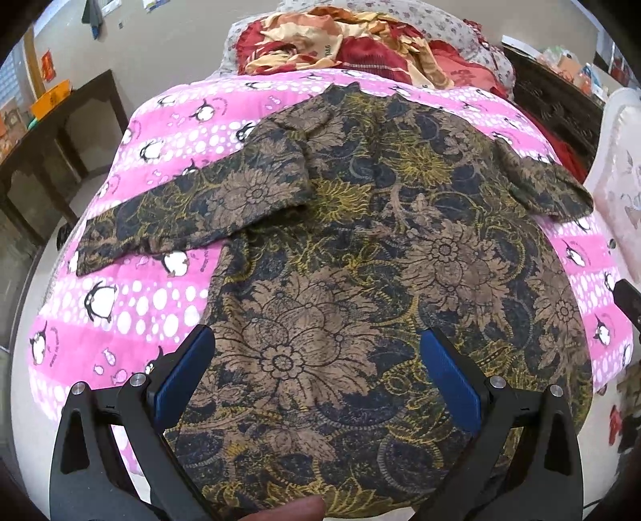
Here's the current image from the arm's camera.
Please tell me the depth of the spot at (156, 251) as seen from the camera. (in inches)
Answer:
9.2 in
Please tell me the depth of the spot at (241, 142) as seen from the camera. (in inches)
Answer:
12.8 in
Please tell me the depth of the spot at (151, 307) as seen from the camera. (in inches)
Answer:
8.0 in
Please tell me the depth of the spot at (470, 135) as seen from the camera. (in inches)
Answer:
12.7 in
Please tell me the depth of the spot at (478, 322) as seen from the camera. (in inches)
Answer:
7.3 in
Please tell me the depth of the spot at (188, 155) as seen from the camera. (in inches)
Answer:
12.3 in
